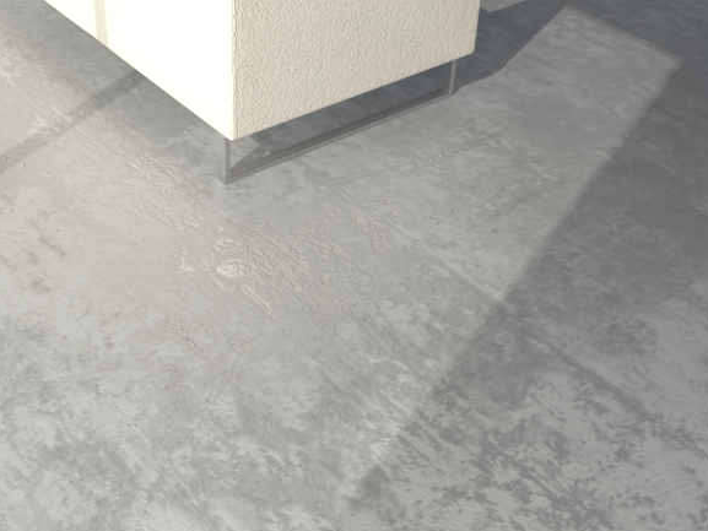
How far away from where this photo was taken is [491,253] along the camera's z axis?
8.10 feet

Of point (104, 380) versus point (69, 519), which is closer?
point (69, 519)

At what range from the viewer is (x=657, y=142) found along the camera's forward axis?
9.49ft

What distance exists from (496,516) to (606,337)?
21.5 inches

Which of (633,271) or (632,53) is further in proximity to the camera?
(632,53)

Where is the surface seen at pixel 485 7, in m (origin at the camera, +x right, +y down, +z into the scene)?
(0.43, -0.84, 3.51)

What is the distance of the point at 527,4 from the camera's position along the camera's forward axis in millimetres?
3552

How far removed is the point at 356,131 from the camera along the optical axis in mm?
2843

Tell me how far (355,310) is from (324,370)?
192mm

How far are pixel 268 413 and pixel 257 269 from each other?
0.43m

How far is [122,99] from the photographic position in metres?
2.92

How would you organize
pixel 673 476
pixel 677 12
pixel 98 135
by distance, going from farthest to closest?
pixel 677 12 > pixel 98 135 > pixel 673 476

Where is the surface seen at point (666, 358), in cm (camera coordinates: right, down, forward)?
(63, 19, 222)

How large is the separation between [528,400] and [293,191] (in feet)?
2.70

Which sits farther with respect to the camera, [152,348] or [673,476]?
[152,348]

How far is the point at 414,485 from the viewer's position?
1.93 m

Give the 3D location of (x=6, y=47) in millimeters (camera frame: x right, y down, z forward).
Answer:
(-1004, -631, 3116)

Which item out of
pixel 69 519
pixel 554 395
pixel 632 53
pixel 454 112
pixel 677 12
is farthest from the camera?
pixel 677 12

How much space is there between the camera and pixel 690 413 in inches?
82.9

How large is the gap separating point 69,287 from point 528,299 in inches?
38.3

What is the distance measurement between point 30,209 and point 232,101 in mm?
535

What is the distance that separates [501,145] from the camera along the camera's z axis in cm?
284

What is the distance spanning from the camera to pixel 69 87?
2.95 m
